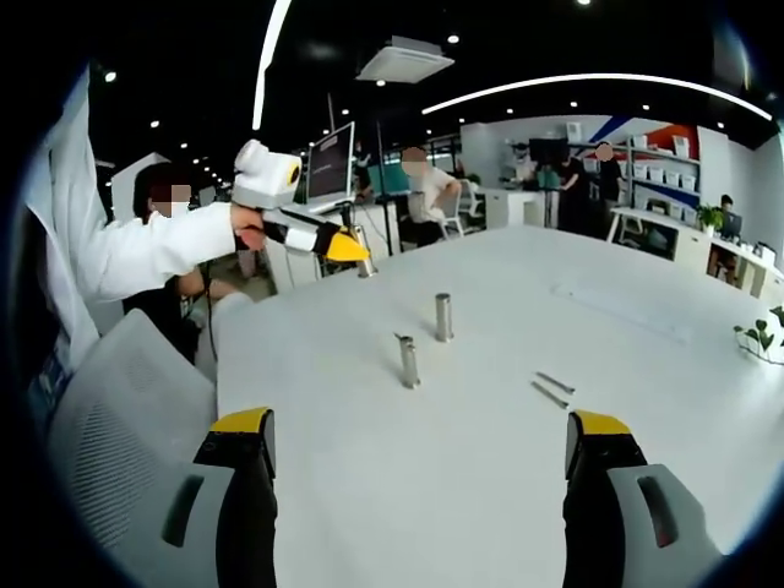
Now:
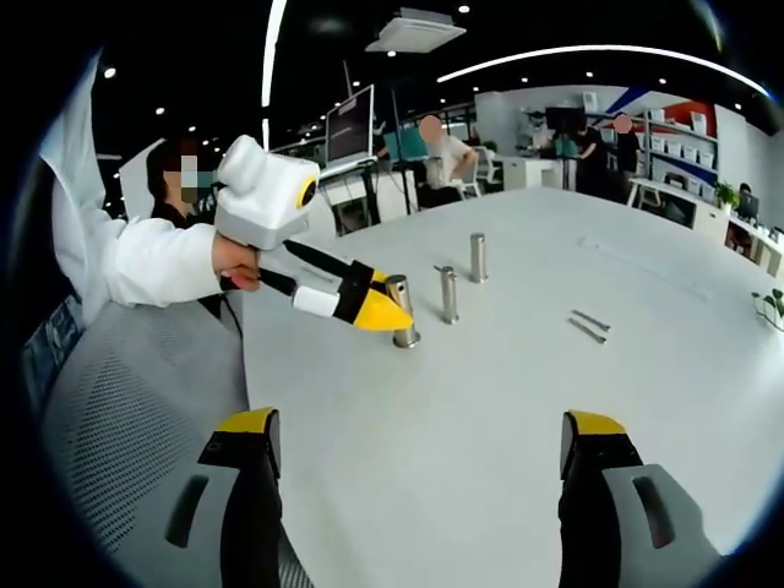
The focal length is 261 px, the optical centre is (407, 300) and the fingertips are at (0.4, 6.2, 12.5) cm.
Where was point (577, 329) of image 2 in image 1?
[540, 394]
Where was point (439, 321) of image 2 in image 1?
[401, 385]
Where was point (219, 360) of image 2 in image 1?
[194, 406]
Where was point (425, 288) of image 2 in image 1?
[388, 346]
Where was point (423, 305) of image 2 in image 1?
[386, 367]
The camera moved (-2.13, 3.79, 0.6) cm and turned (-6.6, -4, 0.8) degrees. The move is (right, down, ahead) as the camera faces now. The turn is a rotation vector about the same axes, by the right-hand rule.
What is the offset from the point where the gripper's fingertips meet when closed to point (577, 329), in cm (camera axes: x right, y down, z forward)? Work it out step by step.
Match in image 1: (540, 394)
Lens distortion: too large to triangulate
Depth by eye ≈ 23.2 cm
Right of the camera ≈ 18.0 cm
Down from the camera ≈ 3.1 cm
From the fingertips = (right, down, depth) − fingertips = (18.0, 3.1, 23.2) − (0.4, 6.2, 12.5) = (17.6, -3.1, 10.7) cm
Between the fingers? no
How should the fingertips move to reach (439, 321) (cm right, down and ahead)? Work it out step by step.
Match in image 1: (401, 385)
Lens distortion: too large to triangulate
Depth by eye ≈ 28.5 cm
Right of the camera = (x − centre x) × depth / focal length = (439 − 407) × 28.5 / 261 = 3.5 cm
Down from the camera = (y − centre y) × depth / focal length = (321 − 300) × 28.5 / 261 = 2.3 cm
From the fingertips = (right, down, depth) − fingertips = (3.5, 2.3, 28.5) − (0.4, 6.2, 12.5) = (3.1, -3.9, 16.0) cm
Between the fingers? no
